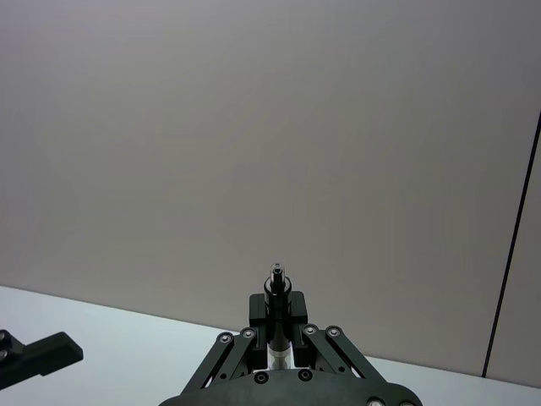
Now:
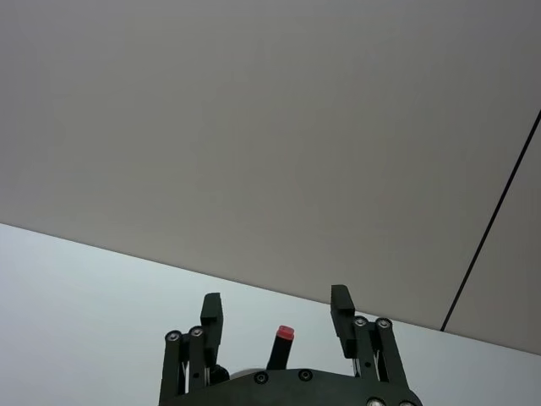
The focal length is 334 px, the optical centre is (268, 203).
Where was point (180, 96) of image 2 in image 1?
[207, 177]
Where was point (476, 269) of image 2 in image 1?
[504, 311]
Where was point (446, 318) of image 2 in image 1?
[485, 364]
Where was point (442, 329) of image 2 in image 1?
[483, 375]
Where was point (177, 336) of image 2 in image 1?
on the gripper
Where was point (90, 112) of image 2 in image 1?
[135, 198]
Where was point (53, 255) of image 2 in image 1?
[108, 324]
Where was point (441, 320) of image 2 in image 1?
[481, 366]
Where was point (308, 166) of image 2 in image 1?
[325, 226]
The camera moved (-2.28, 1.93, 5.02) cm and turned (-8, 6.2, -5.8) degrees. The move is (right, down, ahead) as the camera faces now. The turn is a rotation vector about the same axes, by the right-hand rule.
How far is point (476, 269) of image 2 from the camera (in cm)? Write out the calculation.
Same point in image 1: (504, 311)
Lens distortion: small
Without the rotation = (504, 311) rotated by (8, -6.2, 5.8) degrees = (438, 275)
Disparity in x = 438 - 476 = -38 px
Pixels from centre = 438 - 268 = 170 px
Depth = (focal length * move right - pixels from centre * move ahead) / disparity = (334 * (-2.28) - 170 * 5.02) / (-38) = (-761.52 - 853.4) / (-38) = -1614.92 / (-38) = 42.5 cm
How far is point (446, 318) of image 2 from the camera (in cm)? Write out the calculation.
Same point in image 1: (485, 364)
Lens distortion: small
Without the rotation = (485, 364) rotated by (8, -6.2, 5.8) degrees = (414, 319)
Disparity in x = 414 - 446 = -32 px
Pixels from centre = 414 - 268 = 146 px
Depth = (focal length * move right - pixels from centre * move ahead) / disparity = (334 * (-2.28) - 146 * 5.02) / (-32) = (-761.52 - 732.92) / (-32) = -1494.44 / (-32) = 46.7 cm
